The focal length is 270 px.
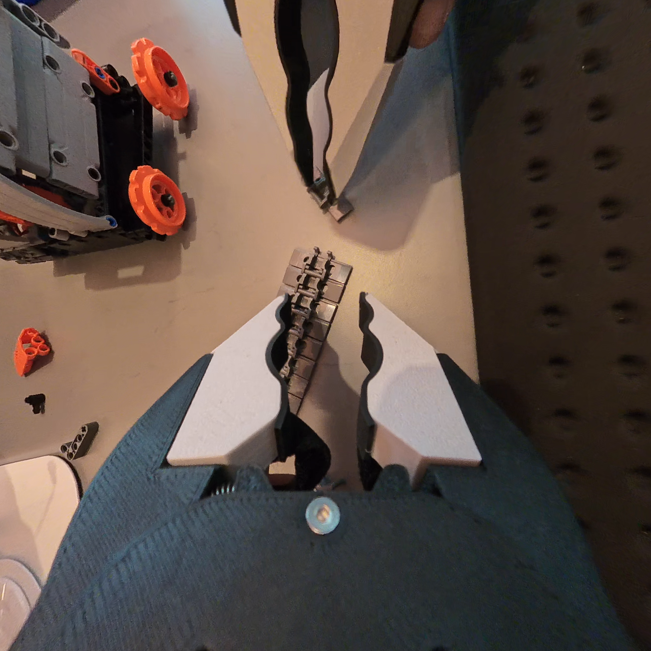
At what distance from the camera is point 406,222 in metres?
0.154

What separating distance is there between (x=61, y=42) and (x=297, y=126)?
0.140 m

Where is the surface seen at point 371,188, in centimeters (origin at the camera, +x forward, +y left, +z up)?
(16.1, -2.7, 8.1)

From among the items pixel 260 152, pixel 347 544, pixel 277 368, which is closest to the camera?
pixel 347 544

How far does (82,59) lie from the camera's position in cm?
15.5

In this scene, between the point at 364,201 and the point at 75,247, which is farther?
the point at 75,247

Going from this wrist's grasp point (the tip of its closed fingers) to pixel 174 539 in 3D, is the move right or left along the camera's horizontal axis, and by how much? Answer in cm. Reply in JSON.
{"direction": "left", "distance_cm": 2.6}

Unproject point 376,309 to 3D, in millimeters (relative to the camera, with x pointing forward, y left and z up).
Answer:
(118, -22, 7)

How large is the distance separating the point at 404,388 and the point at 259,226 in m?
0.145

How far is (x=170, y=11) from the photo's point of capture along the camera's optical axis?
8.17 inches

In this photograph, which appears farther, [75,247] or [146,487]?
[75,247]

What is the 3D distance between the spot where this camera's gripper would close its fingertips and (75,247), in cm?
18.3

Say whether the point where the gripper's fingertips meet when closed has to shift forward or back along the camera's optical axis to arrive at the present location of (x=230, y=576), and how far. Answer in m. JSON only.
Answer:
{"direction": "back", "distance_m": 0.109}

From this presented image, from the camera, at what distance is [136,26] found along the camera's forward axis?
216mm

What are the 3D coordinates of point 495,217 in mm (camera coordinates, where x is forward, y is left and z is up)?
(128, -79, 51)

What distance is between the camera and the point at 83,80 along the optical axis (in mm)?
153

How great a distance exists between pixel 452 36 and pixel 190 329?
0.228m

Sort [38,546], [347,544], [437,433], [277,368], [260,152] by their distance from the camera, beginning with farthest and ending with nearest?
[38,546]
[260,152]
[277,368]
[437,433]
[347,544]

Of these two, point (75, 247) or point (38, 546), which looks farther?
point (38, 546)

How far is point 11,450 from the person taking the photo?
0.231 metres

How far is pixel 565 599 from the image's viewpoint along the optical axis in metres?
0.043

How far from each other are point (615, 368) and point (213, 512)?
15.0 cm

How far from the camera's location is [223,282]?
7.25 inches

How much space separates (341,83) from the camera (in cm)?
10.6

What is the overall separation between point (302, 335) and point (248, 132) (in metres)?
0.144

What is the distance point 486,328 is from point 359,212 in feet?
0.309

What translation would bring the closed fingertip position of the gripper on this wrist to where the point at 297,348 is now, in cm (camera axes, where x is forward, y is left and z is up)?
(1.3, 1.7, -2.9)
